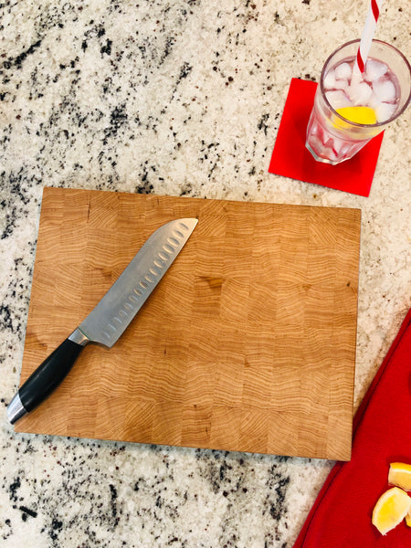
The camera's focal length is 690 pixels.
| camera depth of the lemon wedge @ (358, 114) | 70.9 centimetres. |
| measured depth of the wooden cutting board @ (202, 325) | 76.0 centimetres. |
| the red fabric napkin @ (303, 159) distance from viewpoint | 80.3 centimetres. |
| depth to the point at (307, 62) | 81.6 centimetres. |
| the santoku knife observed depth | 75.1 centimetres. |
